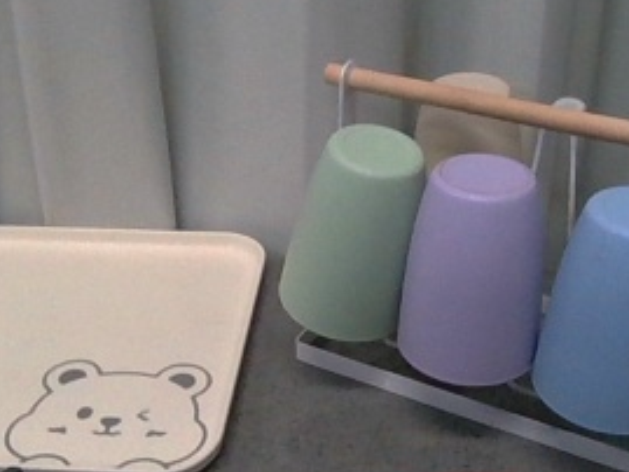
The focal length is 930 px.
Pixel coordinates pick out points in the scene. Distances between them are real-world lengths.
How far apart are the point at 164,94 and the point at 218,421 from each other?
0.260 meters

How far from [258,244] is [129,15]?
19.2 centimetres

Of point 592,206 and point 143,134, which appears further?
point 143,134

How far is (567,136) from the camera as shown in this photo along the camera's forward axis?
55.2 centimetres

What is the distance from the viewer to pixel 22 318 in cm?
64.3

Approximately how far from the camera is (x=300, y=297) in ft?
1.769

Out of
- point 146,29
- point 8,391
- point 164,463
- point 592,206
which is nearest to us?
point 592,206

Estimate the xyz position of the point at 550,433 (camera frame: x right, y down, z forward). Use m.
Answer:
(0.132, 0.111, 0.516)

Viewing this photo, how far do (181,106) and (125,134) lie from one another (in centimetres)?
4.6

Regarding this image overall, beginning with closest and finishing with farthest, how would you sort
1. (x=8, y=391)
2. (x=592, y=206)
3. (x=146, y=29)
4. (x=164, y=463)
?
(x=592, y=206) → (x=164, y=463) → (x=8, y=391) → (x=146, y=29)

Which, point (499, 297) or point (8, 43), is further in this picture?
point (8, 43)

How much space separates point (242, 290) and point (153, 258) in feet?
0.275

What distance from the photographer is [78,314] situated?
25.41 inches

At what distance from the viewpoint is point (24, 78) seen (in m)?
0.655

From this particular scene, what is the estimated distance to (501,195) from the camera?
46.0cm

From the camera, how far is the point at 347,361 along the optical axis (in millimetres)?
570

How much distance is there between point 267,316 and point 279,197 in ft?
0.315

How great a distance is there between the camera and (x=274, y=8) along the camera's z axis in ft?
2.057

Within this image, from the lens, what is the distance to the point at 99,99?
2.181ft

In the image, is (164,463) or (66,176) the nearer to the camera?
(164,463)

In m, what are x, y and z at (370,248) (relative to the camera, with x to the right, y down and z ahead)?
(0.030, 0.007, 0.504)

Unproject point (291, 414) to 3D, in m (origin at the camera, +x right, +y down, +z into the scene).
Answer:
(-0.014, 0.109, 0.560)

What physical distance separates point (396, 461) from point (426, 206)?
14.9cm
